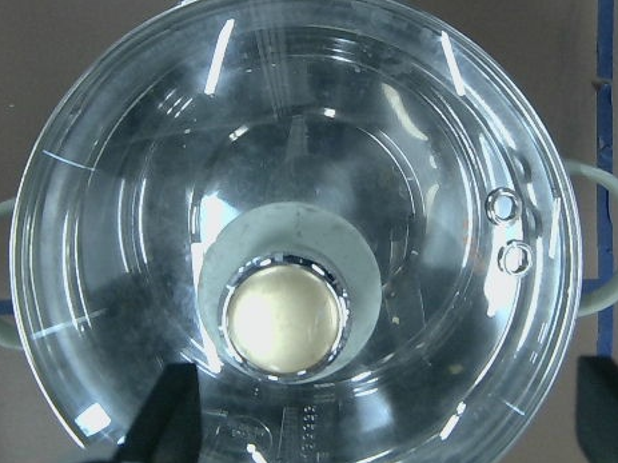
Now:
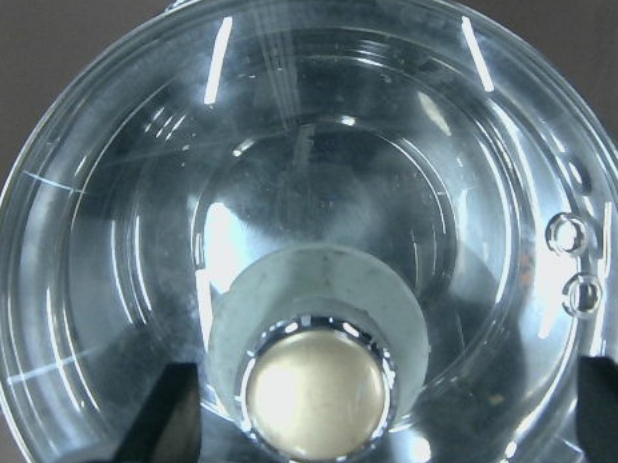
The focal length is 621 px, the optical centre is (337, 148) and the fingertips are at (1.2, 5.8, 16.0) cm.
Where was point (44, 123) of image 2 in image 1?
[69, 96]
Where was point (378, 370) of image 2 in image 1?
[335, 300]
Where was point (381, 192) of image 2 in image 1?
[358, 178]
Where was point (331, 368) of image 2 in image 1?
[296, 296]
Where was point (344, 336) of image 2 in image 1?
[310, 272]
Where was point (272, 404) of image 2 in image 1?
[248, 324]
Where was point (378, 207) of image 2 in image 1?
[355, 191]
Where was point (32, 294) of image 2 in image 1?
[51, 242]
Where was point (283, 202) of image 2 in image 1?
[271, 182]
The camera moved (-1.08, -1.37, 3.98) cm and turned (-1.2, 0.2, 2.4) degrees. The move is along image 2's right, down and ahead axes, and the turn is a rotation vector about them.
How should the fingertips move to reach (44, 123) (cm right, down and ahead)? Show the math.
Same point in image 1: (69, 96)
Lens distortion: small
Corrected for the turn = (69, 96) rotated by (1.2, -0.2, -2.4) degrees = (64, 94)
Shift in y = 94 - 123 = -29 px
Pixels from centre = 94 - 148 = -54 px
Depth = (focal length * move down - pixels from centre * move ahead) / shift = (621 * (-1.37) - (-54) * 3.98) / (-29) = (-850.77 - (-214.92)) / (-29) = -635.85 / (-29) = 21.9 cm
Right of the camera = (x - centre x) * depth / focal length = (44 - 337) * 21.9 / 621 = -10.3 cm
Down from the camera = (y - centre y) * depth / focal length = (123 - 148) * 21.9 / 621 = -0.9 cm
Offset = (right, down, depth) - fingertips = (-10.3, -0.9, 21.9) - (1.2, 5.8, 16.0) = (-11.5, -6.7, 5.9) cm
Would closing now pinch that exact spot? no
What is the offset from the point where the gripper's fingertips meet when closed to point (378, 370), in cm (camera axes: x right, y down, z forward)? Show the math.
Same point in image 1: (335, 300)
Lens distortion: small
Corrected for the turn = (335, 300) rotated by (1.2, -0.2, -2.4) degrees = (339, 286)
Shift in y = 286 - 370 = -84 px
Pixels from centre = 286 - 148 = 138 px
Depth = (focal length * move down - pixels from centre * move ahead) / shift = (621 * (-1.37) - 138 * 3.98) / (-84) = (-850.77 - 549.24) / (-84) = -1400.01 / (-84) = 16.7 cm
Right of the camera = (x - centre x) * depth / focal length = (378 - 337) * 16.7 / 621 = 1.1 cm
Down from the camera = (y - centre y) * depth / focal length = (370 - 148) * 16.7 / 621 = 6.0 cm
Offset = (right, down, depth) - fingertips = (1.1, 6.0, 16.7) - (1.2, 5.8, 16.0) = (-0.1, 0.2, 0.7) cm
Would closing now pinch that exact spot? maybe
